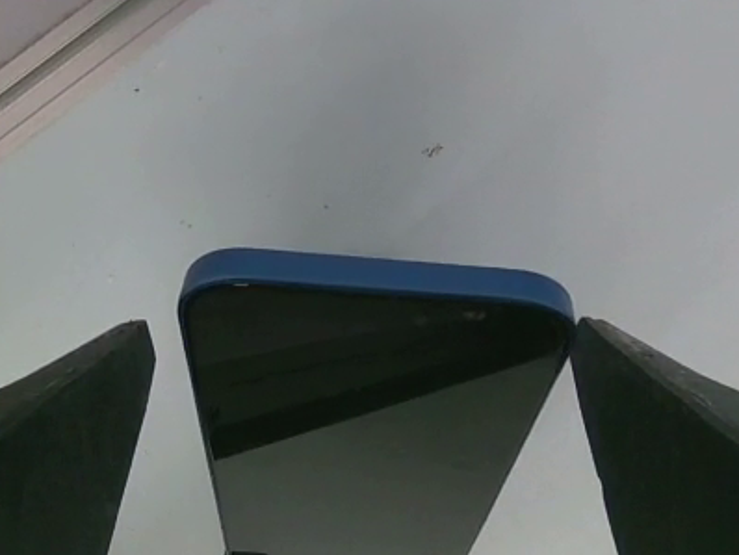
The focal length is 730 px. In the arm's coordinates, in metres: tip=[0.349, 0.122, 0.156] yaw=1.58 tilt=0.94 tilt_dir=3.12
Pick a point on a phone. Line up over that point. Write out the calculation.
Phone: at (372, 390)
Where the gripper would land: (359, 324)
Gap right in the picture ≈ 0.002 m
Gap up in the picture ≈ -0.013 m
Picture right, in the arm's axes = (cos(yaw), sin(yaw)) = (cos(1.58), sin(1.58)) = (-0.009, 1.000)
Picture up, in the arm's axes = (-sin(yaw), cos(yaw)) = (-1.000, -0.009)
Move = gap right × picture right + gap up × picture up = 0.002 × (-0.009, 1.000) + (-0.013) × (-1.000, -0.009) = (0.013, 0.002) m
New position = tip + move = (0.349, 0.122) + (0.013, 0.002) = (0.362, 0.124) m
Length of the move = √(0.013² + 0.002²) = 0.013 m
Already lined up (within 0.02 m)? 0.013 < 0.02, so yes
